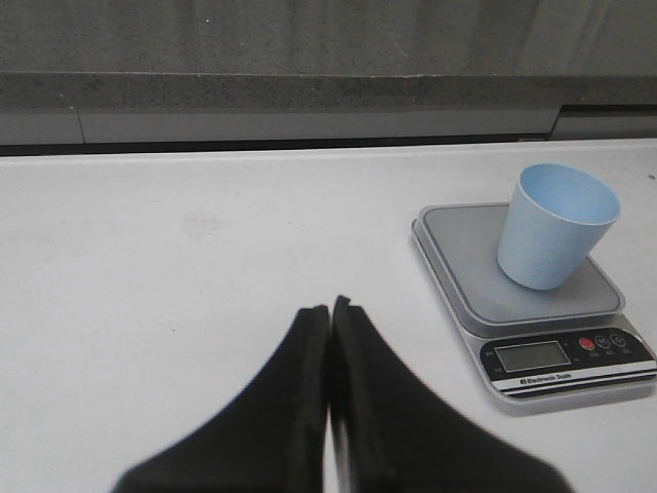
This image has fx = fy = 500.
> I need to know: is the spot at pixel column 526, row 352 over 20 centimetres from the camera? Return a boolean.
True
